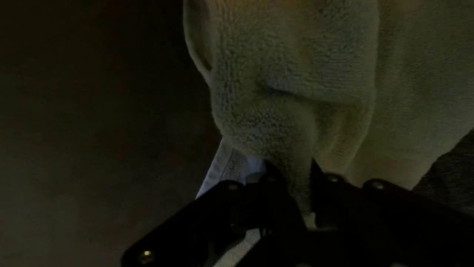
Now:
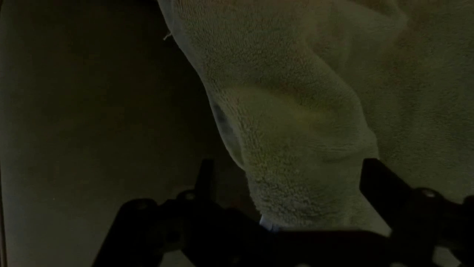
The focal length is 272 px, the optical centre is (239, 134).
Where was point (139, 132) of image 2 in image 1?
[56, 64]
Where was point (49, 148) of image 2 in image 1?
out of view
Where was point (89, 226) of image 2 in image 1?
out of view
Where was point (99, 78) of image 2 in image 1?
out of view
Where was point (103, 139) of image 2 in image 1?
[2, 71]
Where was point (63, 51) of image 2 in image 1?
out of view
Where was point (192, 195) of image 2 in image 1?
on the gripper
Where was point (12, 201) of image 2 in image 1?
out of view
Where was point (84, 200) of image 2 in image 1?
out of view
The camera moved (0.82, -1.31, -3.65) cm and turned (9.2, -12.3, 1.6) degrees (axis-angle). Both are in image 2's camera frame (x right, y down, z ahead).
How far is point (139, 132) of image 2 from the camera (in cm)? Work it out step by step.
Match in image 1: (56, 64)
Lens distortion: small
With the camera's turn undone = (56, 64) rotated by (-9.2, 12.3, -1.6) degrees = (133, 118)
Shift in y = 118 - 132 = -14 px
Pixels from centre = 118 - 134 = -16 px
Depth = (focal length * move down - pixels from centre * move ahead) / shift = (272 * (-1.31) - (-16) * (-3.65)) / (-14) = (-356.32 - 58.4) / (-14) = -414.72 / (-14) = 29.6 cm
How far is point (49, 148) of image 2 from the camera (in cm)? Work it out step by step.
Match in image 1: out of view, so can't triangulate
Depth ~ 28.1 cm
